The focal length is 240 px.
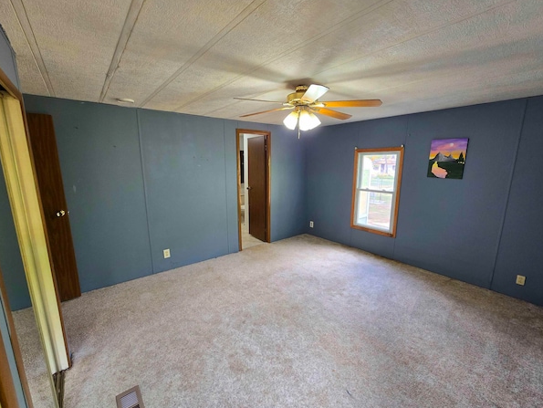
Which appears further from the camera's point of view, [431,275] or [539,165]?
[431,275]

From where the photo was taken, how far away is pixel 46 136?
8.29 ft

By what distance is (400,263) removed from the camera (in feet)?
12.2

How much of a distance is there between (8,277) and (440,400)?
261cm

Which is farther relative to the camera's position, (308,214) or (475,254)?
(308,214)

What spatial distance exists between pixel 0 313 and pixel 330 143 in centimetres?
448

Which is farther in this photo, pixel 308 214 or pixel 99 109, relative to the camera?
pixel 308 214

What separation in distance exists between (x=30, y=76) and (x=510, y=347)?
4589 mm

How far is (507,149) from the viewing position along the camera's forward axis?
2.70m

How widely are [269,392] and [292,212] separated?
3581 millimetres

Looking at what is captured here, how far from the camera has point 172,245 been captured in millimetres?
3569

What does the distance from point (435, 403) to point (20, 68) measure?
373 centimetres

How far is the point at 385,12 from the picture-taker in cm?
111

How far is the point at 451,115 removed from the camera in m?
3.07

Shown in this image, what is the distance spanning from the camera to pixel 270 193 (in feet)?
15.0

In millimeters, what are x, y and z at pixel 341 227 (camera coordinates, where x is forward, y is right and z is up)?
(4555, 1356, -459)

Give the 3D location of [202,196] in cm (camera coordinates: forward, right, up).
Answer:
(375, -107, 11)

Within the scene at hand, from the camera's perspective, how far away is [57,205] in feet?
8.74

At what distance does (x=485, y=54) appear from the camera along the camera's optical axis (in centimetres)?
150

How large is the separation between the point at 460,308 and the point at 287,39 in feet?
10.2

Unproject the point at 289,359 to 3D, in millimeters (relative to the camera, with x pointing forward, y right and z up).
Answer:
(1933, 152, -1275)

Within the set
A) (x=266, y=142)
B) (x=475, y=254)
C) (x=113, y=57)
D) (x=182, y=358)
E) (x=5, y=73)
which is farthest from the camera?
(x=266, y=142)

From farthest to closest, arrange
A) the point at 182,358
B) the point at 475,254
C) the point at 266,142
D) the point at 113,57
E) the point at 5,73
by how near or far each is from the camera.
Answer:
the point at 266,142 → the point at 475,254 → the point at 182,358 → the point at 113,57 → the point at 5,73
